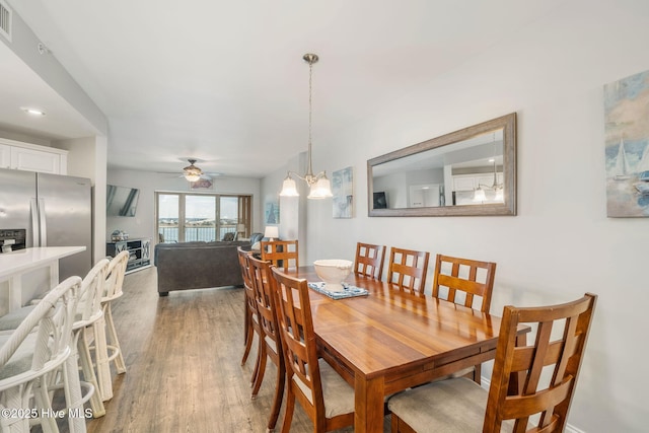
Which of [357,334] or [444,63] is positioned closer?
[357,334]

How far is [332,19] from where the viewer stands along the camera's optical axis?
73.4 inches

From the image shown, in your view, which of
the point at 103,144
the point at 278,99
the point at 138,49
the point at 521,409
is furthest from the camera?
the point at 103,144

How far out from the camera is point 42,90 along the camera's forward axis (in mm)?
2385

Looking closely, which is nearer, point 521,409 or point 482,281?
point 521,409

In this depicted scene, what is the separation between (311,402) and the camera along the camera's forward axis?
133cm

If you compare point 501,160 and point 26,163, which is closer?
point 501,160

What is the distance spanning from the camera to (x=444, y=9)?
1.77 m

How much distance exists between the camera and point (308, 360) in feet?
4.13

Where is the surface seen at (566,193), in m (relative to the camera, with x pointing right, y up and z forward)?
(1.41, 0.14, 1.69)

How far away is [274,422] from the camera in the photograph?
1730 mm

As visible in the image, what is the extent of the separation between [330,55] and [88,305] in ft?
7.52

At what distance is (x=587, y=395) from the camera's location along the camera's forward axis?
1.62 m

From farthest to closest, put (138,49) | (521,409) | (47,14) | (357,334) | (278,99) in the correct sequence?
(278,99), (138,49), (47,14), (357,334), (521,409)

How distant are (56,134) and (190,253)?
2.27 m

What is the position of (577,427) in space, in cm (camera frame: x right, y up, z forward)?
(144, -120, 166)

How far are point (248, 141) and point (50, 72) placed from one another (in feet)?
8.87

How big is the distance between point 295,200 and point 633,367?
4842 mm

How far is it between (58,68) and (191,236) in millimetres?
6587

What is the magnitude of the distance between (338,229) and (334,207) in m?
0.33

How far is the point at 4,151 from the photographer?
3102mm

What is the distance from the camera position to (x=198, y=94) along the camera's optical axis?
3.00 meters

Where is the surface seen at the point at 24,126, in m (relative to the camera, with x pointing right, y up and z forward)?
(-3.39, 1.02, 3.29)
